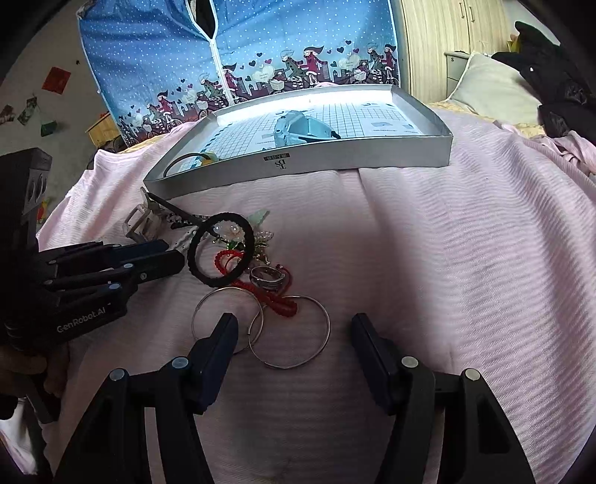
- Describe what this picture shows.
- A gripper's camera looks across a bed where a small pile of jewellery and hair accessories lies in front of a shallow grey box, with a blue cartoon curtain behind.
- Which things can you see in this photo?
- There are hoops, a black hair tie, red cord, a shallow box with a blue item in it, a pillow, a patterned blue curtain and black grippers.
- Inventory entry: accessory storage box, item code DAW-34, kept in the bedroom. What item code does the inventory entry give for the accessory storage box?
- The item code is DAW-34.
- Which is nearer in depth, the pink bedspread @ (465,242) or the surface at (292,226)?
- the pink bedspread @ (465,242)
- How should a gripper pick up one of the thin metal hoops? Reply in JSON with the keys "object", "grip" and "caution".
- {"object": "thin metal hoop", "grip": "pinch the rim lightly between the fingertips", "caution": "lift slowly so it does not bend or drag the items tangled near it"}
